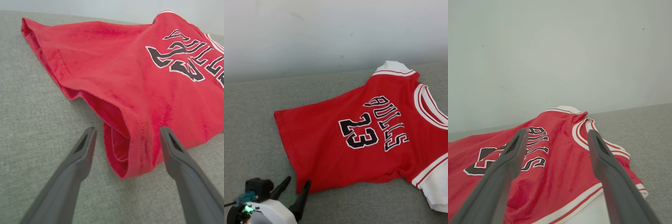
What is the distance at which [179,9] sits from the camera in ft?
1.798

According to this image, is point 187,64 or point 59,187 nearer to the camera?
point 59,187

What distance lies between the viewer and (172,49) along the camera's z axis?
0.234m

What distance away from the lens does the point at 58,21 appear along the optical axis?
25.2cm

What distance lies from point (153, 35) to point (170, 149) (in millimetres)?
226

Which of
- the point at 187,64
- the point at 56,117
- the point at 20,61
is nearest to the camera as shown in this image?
the point at 56,117

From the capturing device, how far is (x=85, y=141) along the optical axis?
0.297ft

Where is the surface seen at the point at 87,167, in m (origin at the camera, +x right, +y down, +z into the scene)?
(-0.013, 0.029, 0.084)

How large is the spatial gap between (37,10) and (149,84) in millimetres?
416

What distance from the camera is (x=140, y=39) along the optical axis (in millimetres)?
219

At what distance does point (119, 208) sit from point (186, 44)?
27.2cm

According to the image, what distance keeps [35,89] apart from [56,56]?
0.145ft

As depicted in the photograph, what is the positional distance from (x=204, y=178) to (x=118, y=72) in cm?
11.1

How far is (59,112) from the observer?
0.435ft

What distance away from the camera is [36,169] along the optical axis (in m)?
0.105

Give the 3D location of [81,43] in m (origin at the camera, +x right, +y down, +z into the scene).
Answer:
(-0.038, -0.086, 0.197)

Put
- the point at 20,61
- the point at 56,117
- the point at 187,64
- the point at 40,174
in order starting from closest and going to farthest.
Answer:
the point at 40,174 < the point at 56,117 < the point at 20,61 < the point at 187,64

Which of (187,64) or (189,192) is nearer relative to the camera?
(189,192)

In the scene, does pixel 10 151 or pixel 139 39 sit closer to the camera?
pixel 10 151

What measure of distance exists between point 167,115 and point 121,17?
18.95 inches

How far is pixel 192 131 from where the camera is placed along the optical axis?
0.141 meters

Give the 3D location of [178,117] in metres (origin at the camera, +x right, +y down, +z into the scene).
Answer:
(0.061, 0.005, 0.142)

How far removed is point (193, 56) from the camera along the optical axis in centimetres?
24.5
